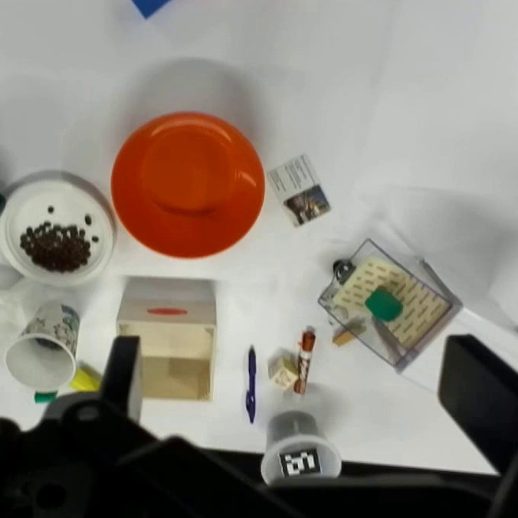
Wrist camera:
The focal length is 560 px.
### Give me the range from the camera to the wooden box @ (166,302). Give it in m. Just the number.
0.76

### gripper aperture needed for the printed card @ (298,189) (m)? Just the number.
0.05

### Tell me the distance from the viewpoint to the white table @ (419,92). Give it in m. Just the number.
0.62

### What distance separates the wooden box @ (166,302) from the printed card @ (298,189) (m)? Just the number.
0.23

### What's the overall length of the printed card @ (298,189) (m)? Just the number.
0.08

